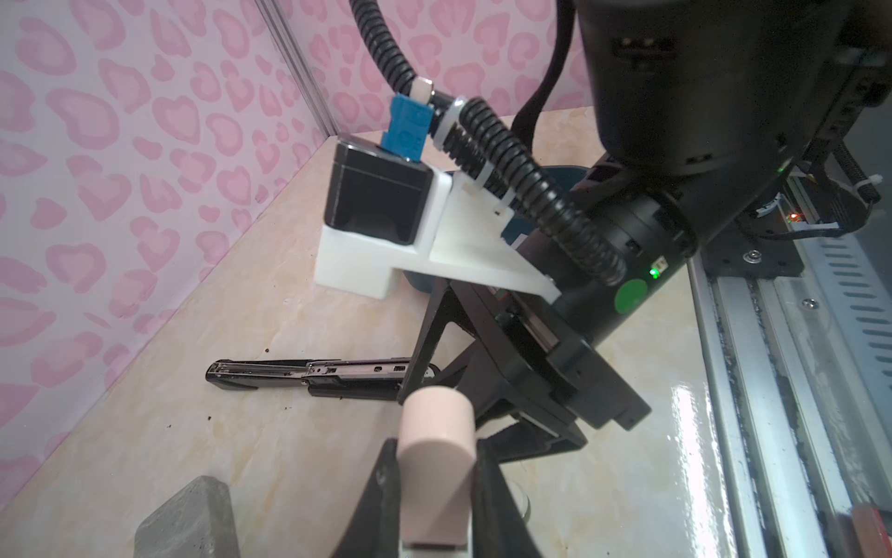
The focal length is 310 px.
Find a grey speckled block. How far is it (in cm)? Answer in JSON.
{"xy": [190, 528], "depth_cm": 26.3}
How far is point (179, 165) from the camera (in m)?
0.54
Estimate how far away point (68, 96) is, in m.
0.42
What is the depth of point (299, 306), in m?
0.45
